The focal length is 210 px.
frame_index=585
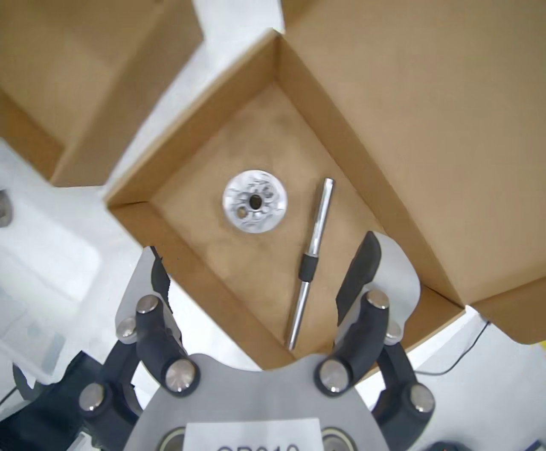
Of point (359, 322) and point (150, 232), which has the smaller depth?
Point (359, 322).
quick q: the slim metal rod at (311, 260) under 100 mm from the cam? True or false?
False.
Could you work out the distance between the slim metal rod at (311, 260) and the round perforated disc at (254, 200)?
107 mm.
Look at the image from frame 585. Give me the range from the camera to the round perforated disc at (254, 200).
187 mm.
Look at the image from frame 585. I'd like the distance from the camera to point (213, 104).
175 mm.
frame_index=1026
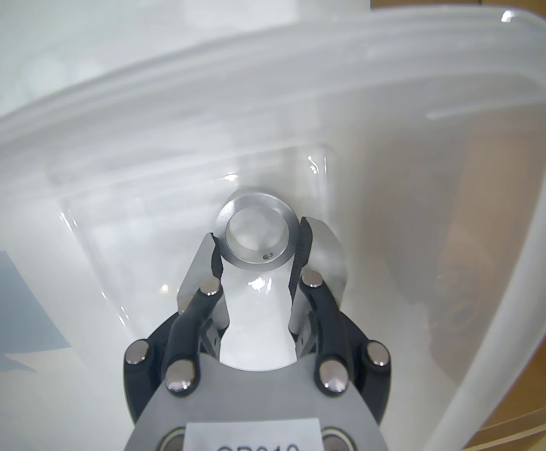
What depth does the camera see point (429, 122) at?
113 mm.
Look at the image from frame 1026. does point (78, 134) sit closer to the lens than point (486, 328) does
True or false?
True.
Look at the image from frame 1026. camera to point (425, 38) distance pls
96 mm.
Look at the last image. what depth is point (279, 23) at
92 mm.
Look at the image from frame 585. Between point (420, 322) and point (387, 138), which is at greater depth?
Point (420, 322).
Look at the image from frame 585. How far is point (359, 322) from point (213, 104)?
190 mm.
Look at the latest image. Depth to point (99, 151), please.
110 mm.
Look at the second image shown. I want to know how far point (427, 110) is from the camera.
110 mm.
